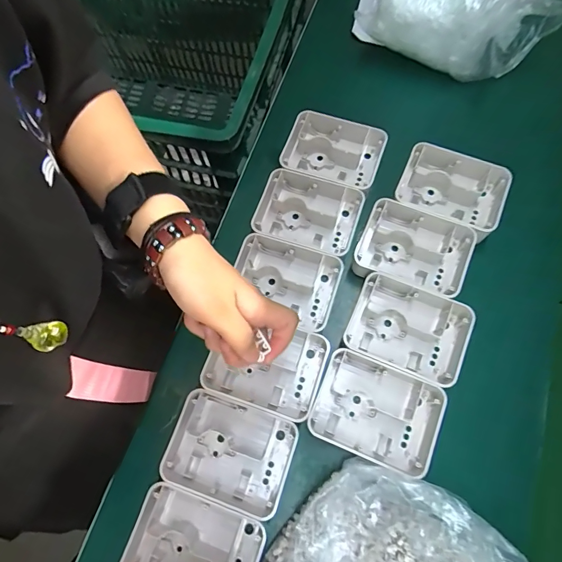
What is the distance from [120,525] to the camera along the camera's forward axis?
0.418m

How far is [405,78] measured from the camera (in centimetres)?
65.5

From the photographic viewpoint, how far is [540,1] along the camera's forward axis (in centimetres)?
42.0

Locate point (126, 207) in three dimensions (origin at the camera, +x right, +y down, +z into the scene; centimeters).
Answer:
(-10.5, -5.0, 26.3)

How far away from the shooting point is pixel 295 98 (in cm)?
86.4

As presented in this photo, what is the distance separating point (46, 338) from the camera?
0.233m

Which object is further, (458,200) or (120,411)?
(458,200)

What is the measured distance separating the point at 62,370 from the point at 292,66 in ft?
2.565

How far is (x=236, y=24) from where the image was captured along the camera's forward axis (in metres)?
0.824

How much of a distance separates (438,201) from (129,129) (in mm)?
386

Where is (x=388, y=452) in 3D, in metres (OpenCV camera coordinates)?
(0.117, 0.187, 0.420)

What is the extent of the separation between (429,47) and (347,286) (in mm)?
349

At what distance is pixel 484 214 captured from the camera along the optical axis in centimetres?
50.2

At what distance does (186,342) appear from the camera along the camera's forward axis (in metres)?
0.469

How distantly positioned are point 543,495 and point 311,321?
2.276 feet

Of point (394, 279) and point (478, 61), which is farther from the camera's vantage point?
point (478, 61)

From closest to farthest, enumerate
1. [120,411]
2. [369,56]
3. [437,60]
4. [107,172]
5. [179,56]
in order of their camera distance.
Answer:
[107,172], [120,411], [437,60], [369,56], [179,56]

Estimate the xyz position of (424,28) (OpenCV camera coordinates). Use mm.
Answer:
(188, -332, 506)

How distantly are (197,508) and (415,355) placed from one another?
0.974ft

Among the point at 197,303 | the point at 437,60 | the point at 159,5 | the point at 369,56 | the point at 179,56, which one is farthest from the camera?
the point at 179,56

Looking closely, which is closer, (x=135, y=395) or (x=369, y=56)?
(x=135, y=395)

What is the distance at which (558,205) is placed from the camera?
1055 millimetres

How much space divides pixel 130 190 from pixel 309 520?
348 millimetres
